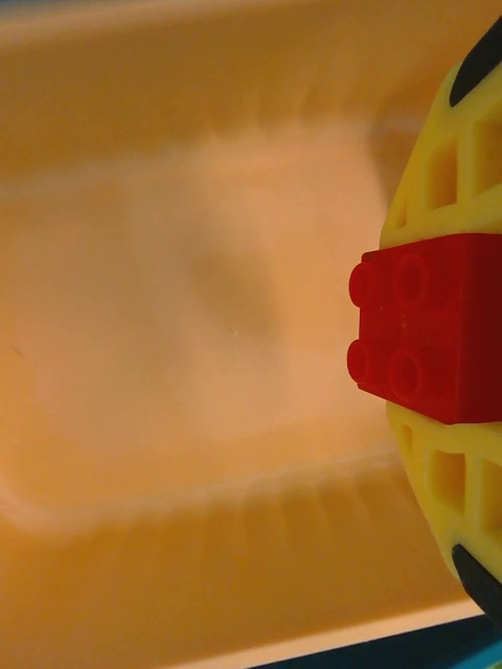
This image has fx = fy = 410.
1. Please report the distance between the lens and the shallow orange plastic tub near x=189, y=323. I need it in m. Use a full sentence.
In this image, the depth of the shallow orange plastic tub near x=189, y=323 is roughly 0.157 m.
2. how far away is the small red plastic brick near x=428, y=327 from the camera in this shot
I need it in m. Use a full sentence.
By my estimate, the small red plastic brick near x=428, y=327 is 0.065 m from the camera.
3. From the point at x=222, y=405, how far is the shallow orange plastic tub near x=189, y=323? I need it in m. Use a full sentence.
The real-world distance between the point at x=222, y=405 and the shallow orange plastic tub near x=189, y=323 is approximately 0.035 m.
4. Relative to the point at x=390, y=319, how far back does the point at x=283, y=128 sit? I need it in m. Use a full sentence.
In this image, the point at x=283, y=128 is behind the point at x=390, y=319 by roughly 0.069 m.
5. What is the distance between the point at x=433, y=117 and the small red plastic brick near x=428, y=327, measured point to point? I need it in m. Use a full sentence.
A straight line from the point at x=433, y=117 to the small red plastic brick near x=428, y=327 would be 0.035 m long.
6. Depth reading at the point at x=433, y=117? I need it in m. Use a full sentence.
The camera depth at the point at x=433, y=117 is 0.067 m.
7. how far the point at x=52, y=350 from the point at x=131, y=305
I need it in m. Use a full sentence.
The point at x=52, y=350 and the point at x=131, y=305 are 0.034 m apart.
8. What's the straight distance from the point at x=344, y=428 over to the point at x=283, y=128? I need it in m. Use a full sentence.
Going straight from the point at x=344, y=428 to the point at x=283, y=128 covers 0.116 m.
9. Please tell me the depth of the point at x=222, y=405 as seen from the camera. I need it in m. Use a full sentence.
The range from the camera to the point at x=222, y=405 is 0.162 m.
